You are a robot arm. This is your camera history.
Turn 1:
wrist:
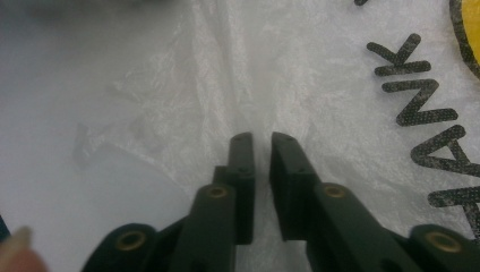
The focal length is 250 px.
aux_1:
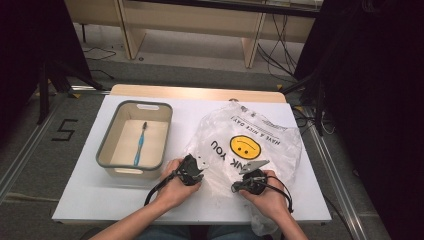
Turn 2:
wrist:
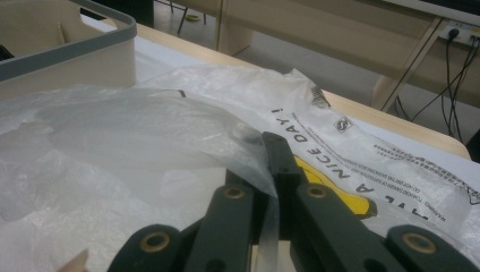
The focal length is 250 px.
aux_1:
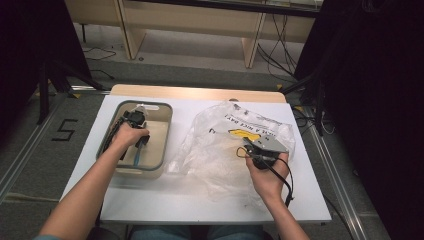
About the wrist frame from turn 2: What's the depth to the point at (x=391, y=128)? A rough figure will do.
41 cm
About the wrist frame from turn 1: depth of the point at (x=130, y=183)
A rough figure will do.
12 cm
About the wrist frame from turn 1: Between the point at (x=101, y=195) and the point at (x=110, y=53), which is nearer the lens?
the point at (x=101, y=195)
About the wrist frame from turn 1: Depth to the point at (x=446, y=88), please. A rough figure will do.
11 cm
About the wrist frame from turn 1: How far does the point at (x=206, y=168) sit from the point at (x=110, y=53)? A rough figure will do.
9 cm
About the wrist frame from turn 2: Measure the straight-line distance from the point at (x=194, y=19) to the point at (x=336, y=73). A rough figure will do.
145 cm
